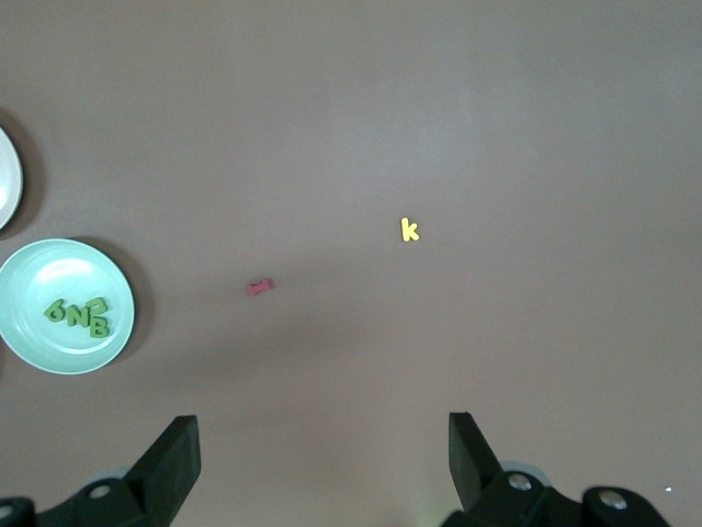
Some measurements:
Operator: depth from camera for the letters at column 79, row 316
Reply in plain English.
Robot: The camera is 0.621 metres from the letters at column 79, row 316.
Operator: I need to know: is the plate at column 34, row 340 over 0.9 metres from the camera? True or false?
Robot: False
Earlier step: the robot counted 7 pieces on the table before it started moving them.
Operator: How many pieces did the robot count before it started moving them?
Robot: 7 pieces
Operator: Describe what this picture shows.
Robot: A gripper's two dark fingers reach over a plain greyish surface with a pale green plate holding green characters, part of a white dish, a yellow letter and a small pinkish-red piece.
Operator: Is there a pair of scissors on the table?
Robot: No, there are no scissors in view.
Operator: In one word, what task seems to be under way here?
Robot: Sorting
